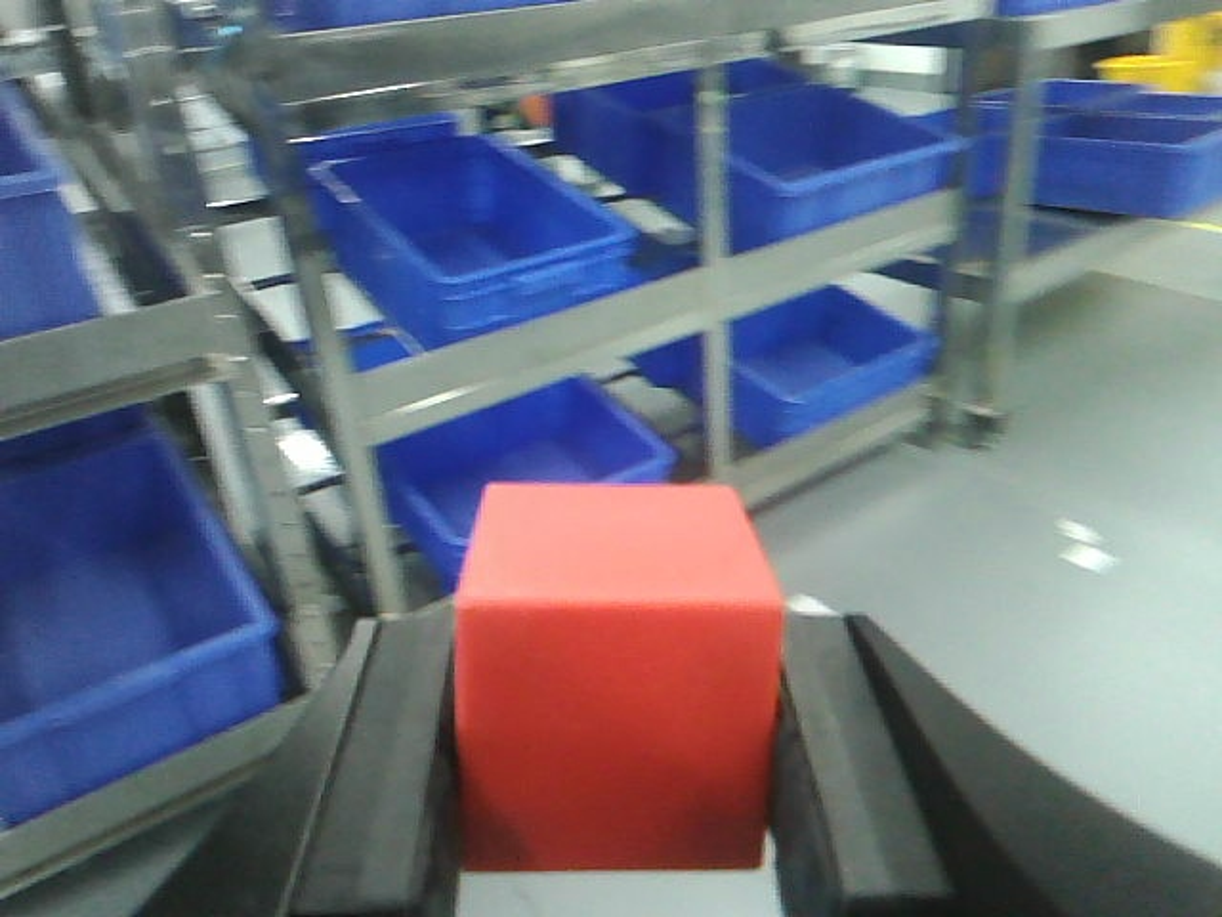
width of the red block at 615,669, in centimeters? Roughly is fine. 3 centimeters.
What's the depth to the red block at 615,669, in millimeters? 93 millimeters.
